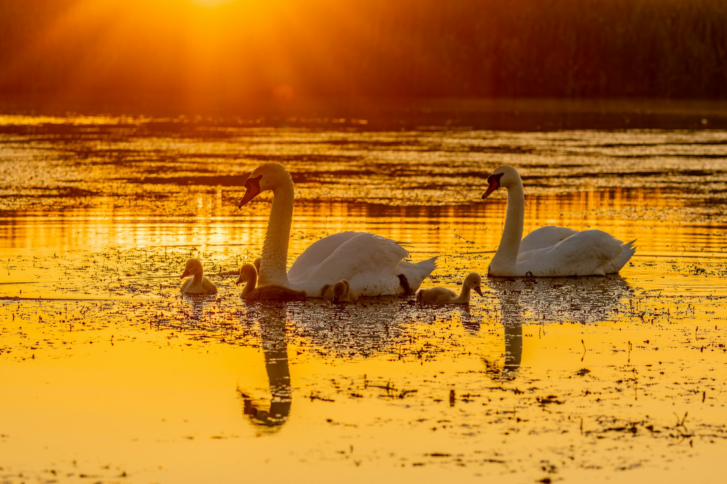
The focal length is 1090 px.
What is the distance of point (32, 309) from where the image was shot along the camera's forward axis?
34.4 ft

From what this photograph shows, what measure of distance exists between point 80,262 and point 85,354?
4.25 meters

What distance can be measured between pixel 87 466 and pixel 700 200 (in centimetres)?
1608

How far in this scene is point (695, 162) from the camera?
28594 millimetres

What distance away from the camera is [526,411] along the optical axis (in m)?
7.30

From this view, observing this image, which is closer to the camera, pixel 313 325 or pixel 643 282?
pixel 313 325

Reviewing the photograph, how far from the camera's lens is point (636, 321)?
10273mm

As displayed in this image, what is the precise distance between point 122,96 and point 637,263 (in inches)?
2342

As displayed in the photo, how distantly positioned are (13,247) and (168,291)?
338 centimetres

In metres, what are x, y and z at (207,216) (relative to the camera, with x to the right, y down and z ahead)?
(-2.49, -0.41, 17.41)

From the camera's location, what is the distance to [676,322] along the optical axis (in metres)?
10.2

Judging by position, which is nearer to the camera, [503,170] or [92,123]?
[503,170]

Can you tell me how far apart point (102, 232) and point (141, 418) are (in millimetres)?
8616

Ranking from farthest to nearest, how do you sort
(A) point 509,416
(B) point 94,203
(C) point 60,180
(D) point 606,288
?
(C) point 60,180 → (B) point 94,203 → (D) point 606,288 → (A) point 509,416

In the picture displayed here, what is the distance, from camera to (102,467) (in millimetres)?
6238

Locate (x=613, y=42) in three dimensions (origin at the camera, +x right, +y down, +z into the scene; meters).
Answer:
(18.30, -14.61, 79.75)

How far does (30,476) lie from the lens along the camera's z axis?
609 centimetres

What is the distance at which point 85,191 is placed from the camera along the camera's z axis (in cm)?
2059

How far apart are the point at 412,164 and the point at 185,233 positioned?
12.9 m

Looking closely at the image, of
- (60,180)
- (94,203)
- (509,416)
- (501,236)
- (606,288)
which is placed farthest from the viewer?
(60,180)

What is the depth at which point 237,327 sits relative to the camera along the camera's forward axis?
9.94 meters

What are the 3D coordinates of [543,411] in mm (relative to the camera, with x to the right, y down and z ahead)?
(1203, 1137, 7289)

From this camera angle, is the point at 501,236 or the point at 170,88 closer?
the point at 501,236
